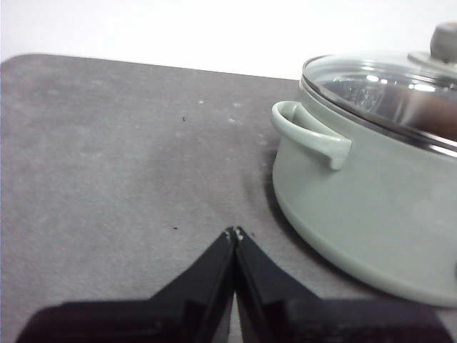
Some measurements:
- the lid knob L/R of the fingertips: right
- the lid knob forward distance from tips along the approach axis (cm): 15.8
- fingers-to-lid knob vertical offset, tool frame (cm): up by 7.6
